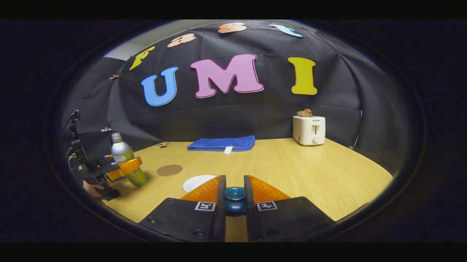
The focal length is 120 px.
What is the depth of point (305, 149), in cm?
43.7
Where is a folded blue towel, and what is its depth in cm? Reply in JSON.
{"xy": [221, 143], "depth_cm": 61.7}
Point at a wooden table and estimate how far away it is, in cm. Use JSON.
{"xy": [299, 171], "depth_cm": 28.2}
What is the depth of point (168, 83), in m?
0.56
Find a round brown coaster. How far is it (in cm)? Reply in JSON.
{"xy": [169, 170], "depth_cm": 36.1}
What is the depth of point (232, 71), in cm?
50.0
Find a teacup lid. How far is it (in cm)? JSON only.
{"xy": [234, 197], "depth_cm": 9.1}
